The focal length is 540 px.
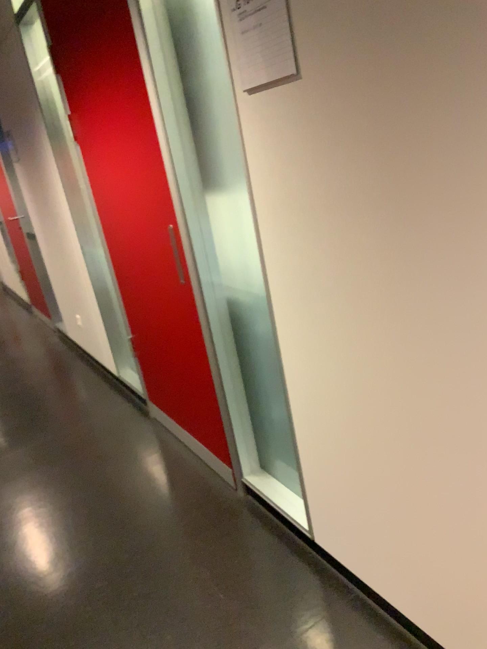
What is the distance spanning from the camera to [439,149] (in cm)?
92

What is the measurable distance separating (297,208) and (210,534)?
1.35 metres

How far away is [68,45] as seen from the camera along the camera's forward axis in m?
2.23

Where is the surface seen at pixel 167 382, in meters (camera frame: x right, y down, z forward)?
(-0.36, 0.31, 2.59)

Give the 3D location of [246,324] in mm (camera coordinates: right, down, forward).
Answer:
(13, 25, 1931)

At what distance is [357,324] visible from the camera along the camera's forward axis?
125cm

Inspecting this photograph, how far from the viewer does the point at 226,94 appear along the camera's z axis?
5.23 feet

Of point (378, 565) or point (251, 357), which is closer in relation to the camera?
point (378, 565)

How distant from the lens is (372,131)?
1.02 metres

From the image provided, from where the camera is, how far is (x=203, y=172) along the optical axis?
1.86m

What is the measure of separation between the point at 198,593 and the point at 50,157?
2.52 meters

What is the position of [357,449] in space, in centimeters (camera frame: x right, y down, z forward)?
(30, 34, 141)

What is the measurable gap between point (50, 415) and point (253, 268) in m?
2.14

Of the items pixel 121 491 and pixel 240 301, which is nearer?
pixel 240 301

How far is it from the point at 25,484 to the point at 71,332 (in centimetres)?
187

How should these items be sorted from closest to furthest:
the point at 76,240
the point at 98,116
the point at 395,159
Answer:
the point at 395,159, the point at 98,116, the point at 76,240

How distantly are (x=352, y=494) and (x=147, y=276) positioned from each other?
1295 mm

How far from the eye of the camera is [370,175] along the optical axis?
1066mm

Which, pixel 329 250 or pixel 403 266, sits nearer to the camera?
pixel 403 266

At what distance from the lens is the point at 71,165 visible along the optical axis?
296 cm

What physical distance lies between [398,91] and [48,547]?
6.82ft

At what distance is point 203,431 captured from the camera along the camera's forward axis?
94.8 inches

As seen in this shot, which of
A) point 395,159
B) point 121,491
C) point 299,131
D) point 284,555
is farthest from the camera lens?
point 121,491
